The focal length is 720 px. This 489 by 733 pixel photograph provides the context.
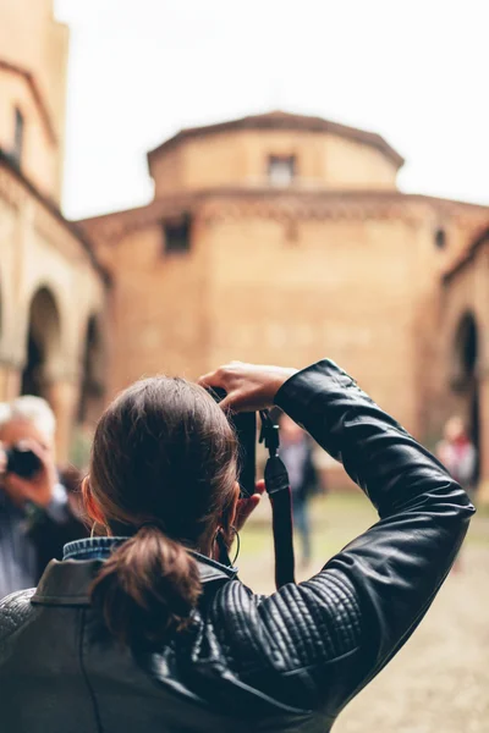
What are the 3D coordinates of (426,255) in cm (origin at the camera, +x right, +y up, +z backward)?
(552, 336, -2173)

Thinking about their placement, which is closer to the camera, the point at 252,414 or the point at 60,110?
the point at 252,414

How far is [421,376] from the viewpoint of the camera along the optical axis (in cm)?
2125

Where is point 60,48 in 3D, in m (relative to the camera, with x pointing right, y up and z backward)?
(-5.23, 9.05, -20.33)

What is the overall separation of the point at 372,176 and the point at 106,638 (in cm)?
2553

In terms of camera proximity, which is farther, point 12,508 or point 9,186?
point 9,186

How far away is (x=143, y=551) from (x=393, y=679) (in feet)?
14.0

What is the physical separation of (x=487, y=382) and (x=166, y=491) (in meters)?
17.7

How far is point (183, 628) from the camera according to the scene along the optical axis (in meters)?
0.95

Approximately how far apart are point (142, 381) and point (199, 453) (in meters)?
0.17

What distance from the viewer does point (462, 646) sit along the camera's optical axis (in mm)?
5406

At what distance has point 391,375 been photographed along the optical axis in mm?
21203

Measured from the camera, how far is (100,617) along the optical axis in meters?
0.94

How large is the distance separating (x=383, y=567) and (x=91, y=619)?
0.41 meters

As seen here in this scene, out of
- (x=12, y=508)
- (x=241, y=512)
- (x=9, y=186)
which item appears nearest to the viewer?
(x=241, y=512)

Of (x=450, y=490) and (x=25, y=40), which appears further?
(x=25, y=40)

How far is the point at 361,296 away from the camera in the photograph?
21625 millimetres

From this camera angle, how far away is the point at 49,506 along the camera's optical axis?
8.64 feet

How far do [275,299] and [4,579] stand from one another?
1931 cm

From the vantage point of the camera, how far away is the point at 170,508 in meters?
1.03

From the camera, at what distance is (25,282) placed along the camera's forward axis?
14.8 meters

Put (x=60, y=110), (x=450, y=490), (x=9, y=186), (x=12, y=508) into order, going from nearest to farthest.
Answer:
(x=450, y=490) < (x=12, y=508) < (x=9, y=186) < (x=60, y=110)

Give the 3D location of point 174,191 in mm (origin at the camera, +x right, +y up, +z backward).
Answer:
(-2471, 6167, -25141)
